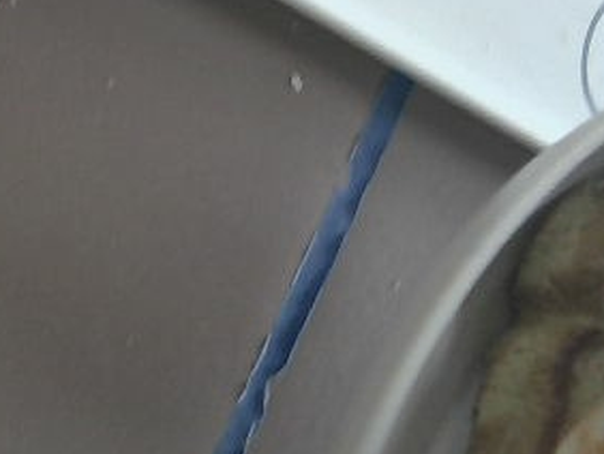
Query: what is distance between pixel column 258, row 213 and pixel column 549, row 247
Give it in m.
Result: Close to 0.099 meters.
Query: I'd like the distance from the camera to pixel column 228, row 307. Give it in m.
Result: 0.270 meters.
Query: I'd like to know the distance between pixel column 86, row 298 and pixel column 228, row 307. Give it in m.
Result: Roughly 0.040 meters in a straight line.
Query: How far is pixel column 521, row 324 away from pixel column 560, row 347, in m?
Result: I get 0.009 meters.
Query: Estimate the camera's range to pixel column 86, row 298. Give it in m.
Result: Depth: 0.250 meters.
